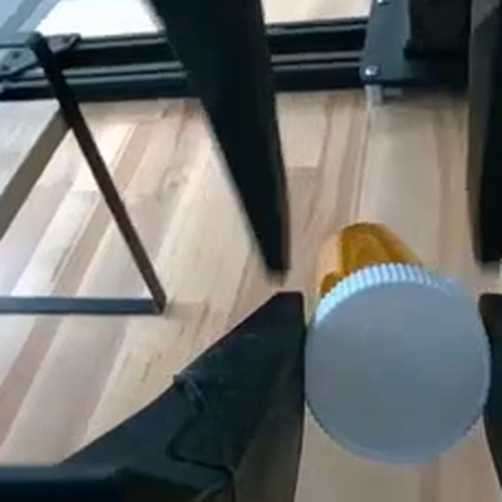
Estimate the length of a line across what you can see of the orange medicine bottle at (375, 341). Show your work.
Real size ~ 2.4 cm
Edges: (310, 332), (488, 359)
Size in pixels = sqrt((488 - 310)**2 + (359 - 332)**2) = 180 px
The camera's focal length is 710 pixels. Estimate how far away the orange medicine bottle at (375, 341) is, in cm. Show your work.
Distance = focal length * real size / size in pixels = 710 * 2.4 / 180 = 9.5 cm
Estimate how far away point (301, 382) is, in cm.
9.1
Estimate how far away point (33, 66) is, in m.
0.593
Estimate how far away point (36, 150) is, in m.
0.290
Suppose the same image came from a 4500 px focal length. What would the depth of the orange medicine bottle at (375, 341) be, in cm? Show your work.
Distance = focal length * real size / size in pixels = 4500 * 2.4 / 180 = 60.0 cm
